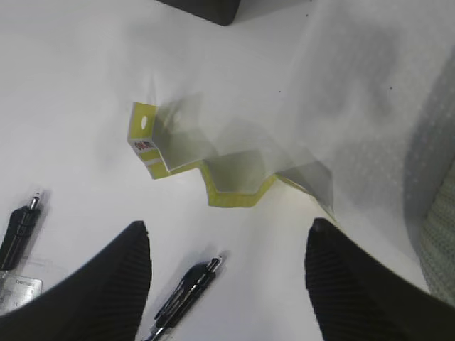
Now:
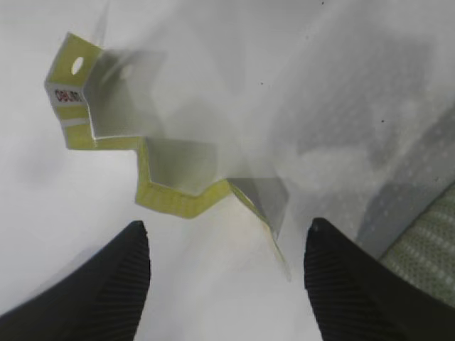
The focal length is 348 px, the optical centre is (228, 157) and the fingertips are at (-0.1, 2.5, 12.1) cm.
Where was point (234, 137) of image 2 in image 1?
[271, 138]
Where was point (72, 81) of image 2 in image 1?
[143, 134]
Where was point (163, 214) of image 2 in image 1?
[231, 208]
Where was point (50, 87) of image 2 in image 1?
[131, 142]
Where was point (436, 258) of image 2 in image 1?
out of view
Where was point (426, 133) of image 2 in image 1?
[434, 85]
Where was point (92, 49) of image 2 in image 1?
[150, 108]
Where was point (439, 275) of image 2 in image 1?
out of view
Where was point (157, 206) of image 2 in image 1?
[225, 204]
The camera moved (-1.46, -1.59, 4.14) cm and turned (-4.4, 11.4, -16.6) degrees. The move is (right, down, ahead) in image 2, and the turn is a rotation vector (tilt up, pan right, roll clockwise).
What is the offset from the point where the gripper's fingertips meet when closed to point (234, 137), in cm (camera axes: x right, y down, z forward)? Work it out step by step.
Match in image 1: (271, 138)
Lens distortion: small
Corrected for the turn = (271, 138) rotated by (4.4, -11.4, 16.6) degrees = (210, 115)
Parallax in x = 210 - 234 = -24 px
Pixels from centre = 210 - 228 = -18 px
Depth = (focal length * move right - pixels from centre * move ahead) / parallax = (348 * (-1.46) - (-18) * 4.14) / (-24) = (-508.08 - (-74.52)) / (-24) = -433.56 / (-24) = 18.1 cm
Right of the camera = (x - centre x) * depth / focal length = (234 - 228) * 18.1 / 348 = 0.3 cm
Down from the camera = (y - centre y) * depth / focal length = (137 - 157) * 18.1 / 348 = -1.0 cm
Offset = (right, down, depth) - fingertips = (0.3, -1.0, 18.1) - (-0.1, 2.5, 12.1) = (0.4, -3.5, 6.0) cm
Between the fingers? no
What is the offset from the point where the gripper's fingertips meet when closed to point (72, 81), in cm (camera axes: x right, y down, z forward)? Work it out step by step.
Match in image 1: (143, 134)
Lens distortion: small, but there's too little parallax to triangulate reliably
Depth ≈ 14.6 cm
Right of the camera = (x - centre x) * depth / focal length = (72 - 228) * 14.6 / 348 = -6.5 cm
Down from the camera = (y - centre y) * depth / focal length = (81 - 157) * 14.6 / 348 = -3.2 cm
Offset = (right, down, depth) - fingertips = (-6.5, -3.2, 14.6) - (-0.1, 2.5, 12.1) = (-6.4, -5.7, 2.5) cm
Between the fingers? no
